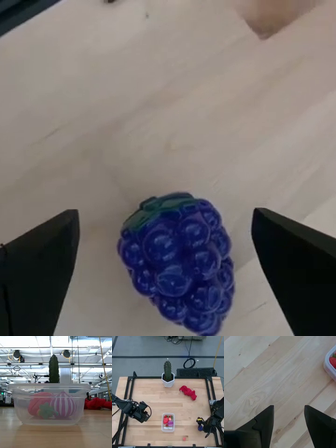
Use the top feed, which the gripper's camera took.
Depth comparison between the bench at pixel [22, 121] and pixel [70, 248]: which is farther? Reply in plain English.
Looking at the bench at pixel [22, 121] and pixel [70, 248], the one further back is the bench at pixel [22, 121].
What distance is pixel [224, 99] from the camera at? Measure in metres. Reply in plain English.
The depth of pixel [224, 99] is 0.175 metres.
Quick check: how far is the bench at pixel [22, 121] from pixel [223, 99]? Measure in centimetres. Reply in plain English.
The segment joining the bench at pixel [22, 121] and pixel [223, 99] has a length of 11.3 centimetres.
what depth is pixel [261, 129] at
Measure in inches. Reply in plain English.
Along the camera's viewing axis, pixel [261, 129] is 6.9 inches out.
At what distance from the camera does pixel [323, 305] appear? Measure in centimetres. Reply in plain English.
The z-distance from the camera to pixel [323, 305] is 7.4 centimetres.
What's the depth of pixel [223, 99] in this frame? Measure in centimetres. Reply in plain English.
The depth of pixel [223, 99] is 17.5 centimetres.
